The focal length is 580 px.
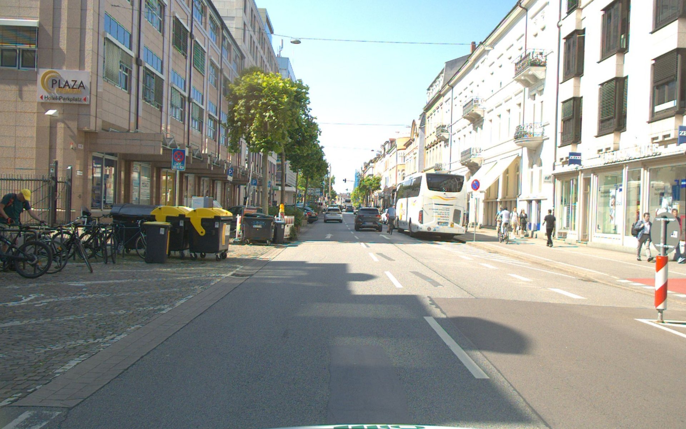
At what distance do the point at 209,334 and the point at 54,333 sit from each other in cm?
190

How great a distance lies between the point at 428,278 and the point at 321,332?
5.80 metres

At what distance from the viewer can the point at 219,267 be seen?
14.6m

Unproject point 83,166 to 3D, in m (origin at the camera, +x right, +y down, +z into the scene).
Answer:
(-12.05, -1.95, 26.21)

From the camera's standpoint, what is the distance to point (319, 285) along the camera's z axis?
1148 cm

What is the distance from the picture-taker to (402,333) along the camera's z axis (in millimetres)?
7008

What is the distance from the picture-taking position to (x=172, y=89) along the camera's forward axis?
3765cm

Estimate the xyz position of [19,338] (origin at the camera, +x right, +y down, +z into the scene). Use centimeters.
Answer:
(-378, 139, 663)

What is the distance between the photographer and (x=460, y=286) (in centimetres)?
1117

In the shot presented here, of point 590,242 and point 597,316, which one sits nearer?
point 597,316

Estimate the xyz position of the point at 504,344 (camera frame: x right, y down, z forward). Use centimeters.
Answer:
(176, 144, 653)

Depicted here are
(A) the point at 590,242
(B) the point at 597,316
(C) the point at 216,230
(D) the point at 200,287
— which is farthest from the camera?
(A) the point at 590,242

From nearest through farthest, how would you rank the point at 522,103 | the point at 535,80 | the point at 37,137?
the point at 37,137
the point at 535,80
the point at 522,103

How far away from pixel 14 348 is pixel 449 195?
2592cm

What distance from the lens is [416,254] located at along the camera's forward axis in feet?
63.2

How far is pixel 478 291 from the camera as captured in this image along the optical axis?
1072 centimetres

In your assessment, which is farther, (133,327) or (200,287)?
(200,287)

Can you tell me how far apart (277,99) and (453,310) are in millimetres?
18599

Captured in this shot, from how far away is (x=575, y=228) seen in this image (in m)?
30.2

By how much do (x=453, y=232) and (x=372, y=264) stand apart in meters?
16.2

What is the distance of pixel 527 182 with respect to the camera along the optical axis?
37011mm

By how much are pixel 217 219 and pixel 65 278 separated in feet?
18.0

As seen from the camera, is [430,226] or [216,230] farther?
[430,226]
